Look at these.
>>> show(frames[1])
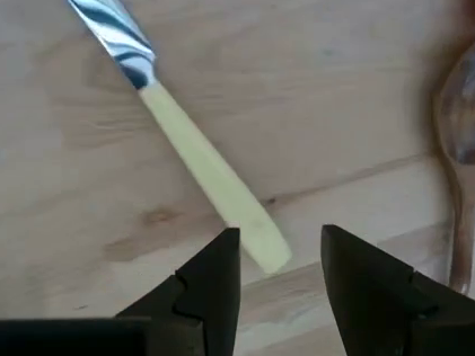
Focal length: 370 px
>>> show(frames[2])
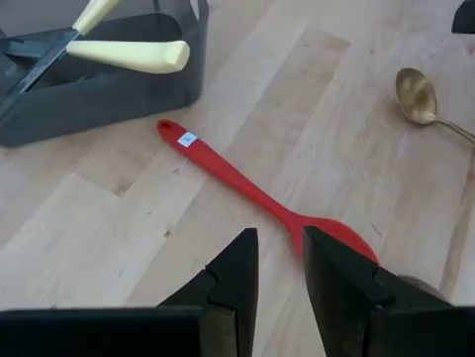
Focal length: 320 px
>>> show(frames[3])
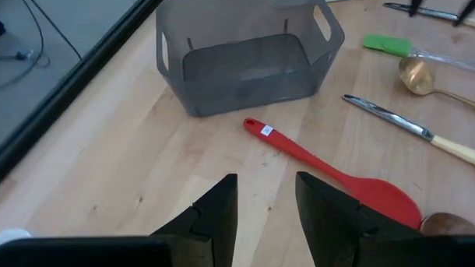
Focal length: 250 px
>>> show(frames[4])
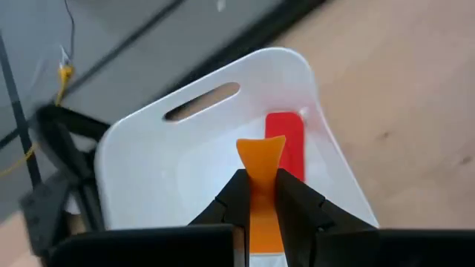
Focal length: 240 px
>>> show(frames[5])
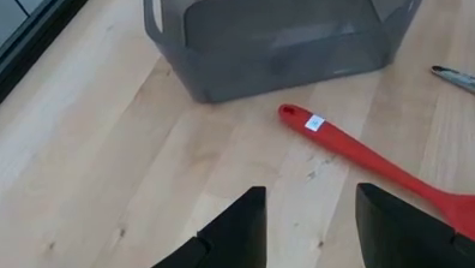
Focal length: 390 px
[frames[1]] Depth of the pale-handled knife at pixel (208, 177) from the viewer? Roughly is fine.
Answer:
Depth: 17 cm.
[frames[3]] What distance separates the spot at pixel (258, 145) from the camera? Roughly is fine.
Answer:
29 cm from the camera.
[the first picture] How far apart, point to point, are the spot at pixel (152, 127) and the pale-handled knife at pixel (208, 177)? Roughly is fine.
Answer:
About 3 cm, straight-line.
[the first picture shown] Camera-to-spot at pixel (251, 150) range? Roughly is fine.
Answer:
That's 18 cm.
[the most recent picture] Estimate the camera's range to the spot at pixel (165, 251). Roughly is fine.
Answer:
Close to 27 cm.
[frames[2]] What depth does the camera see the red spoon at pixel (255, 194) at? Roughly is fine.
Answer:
23 cm from the camera.
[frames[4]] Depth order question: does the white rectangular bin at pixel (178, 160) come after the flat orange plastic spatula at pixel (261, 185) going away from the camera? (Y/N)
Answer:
Y
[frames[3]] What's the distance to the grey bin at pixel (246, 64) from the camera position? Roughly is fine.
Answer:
35 cm or so.
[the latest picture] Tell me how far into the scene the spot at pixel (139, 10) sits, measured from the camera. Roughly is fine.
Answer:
Maybe 39 cm.
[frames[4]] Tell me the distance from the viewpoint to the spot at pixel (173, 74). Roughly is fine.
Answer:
It's about 132 cm away.
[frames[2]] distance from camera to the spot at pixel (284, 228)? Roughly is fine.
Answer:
23 cm from the camera.
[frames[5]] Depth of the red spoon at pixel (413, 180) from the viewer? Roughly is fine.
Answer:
About 25 cm.
